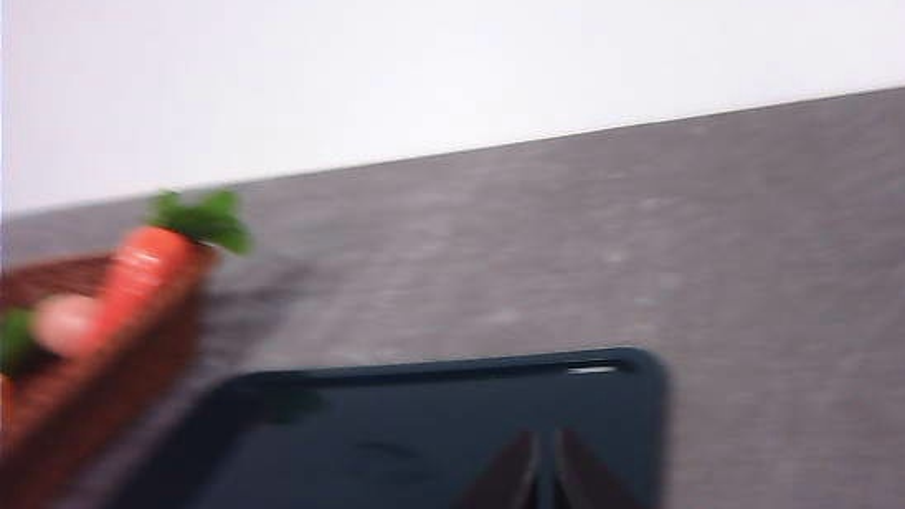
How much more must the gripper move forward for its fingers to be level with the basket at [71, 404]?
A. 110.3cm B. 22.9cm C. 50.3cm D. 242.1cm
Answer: B
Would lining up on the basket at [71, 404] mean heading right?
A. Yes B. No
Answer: B
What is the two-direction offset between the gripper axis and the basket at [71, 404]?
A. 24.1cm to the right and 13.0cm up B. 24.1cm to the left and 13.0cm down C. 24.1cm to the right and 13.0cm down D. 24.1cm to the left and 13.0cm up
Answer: B
